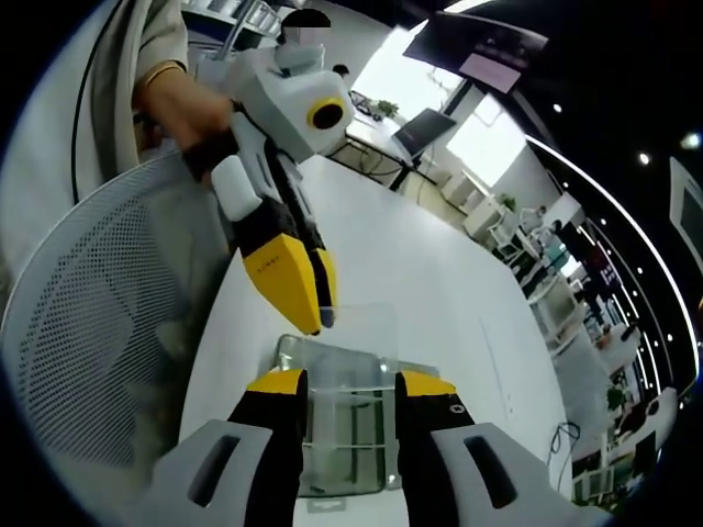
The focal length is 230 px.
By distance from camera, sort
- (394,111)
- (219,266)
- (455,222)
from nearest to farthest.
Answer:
(219,266) → (394,111) → (455,222)

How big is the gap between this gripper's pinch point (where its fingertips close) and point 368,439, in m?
0.145

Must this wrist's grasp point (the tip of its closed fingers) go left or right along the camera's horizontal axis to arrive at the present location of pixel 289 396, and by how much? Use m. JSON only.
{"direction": "left", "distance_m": 0.029}

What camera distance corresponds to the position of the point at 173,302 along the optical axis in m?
0.193

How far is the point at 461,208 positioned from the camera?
428.6cm

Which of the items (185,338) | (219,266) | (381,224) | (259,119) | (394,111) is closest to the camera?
(259,119)

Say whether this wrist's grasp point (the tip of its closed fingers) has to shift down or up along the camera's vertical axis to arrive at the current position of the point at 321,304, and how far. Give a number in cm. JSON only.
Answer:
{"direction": "up", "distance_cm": 4.0}

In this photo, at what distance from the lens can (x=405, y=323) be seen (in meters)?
0.381

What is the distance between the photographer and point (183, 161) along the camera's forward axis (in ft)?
0.546

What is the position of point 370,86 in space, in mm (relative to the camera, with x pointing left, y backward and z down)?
(-346, -3374, -3426)

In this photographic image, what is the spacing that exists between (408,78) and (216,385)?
4.918 metres

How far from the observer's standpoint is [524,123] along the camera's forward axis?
3381 millimetres

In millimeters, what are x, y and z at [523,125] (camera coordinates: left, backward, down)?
(-3875, -3426, -3235)

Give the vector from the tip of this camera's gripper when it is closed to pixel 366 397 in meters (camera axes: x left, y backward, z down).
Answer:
(-0.011, -0.089, 0.073)

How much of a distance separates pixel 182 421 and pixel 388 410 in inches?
8.75

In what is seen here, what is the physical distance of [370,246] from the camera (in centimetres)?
47.6

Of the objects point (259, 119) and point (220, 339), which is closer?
point (259, 119)

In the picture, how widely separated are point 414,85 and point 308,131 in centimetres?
475.6

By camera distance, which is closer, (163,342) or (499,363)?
(163,342)

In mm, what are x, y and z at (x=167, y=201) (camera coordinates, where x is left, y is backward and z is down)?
(178, -165, -64)

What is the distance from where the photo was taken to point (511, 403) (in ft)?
1.235

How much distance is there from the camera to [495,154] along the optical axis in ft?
13.139

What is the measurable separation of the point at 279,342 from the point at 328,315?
0.384 ft

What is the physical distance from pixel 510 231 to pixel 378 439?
3.550 metres

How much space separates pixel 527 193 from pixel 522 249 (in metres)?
2.802

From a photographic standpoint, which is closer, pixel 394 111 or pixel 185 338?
pixel 185 338

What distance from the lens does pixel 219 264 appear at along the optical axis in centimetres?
27.2
